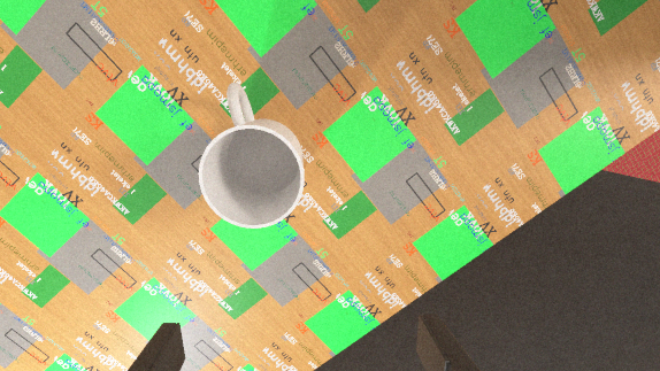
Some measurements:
| sideways offset of the mug from fingertips | Left: 55 millimeters. |
| the point at (222, 247) left or right of hand | Left. |
| measured fingertip distance to the point at (447, 74) | 353 millimeters. |
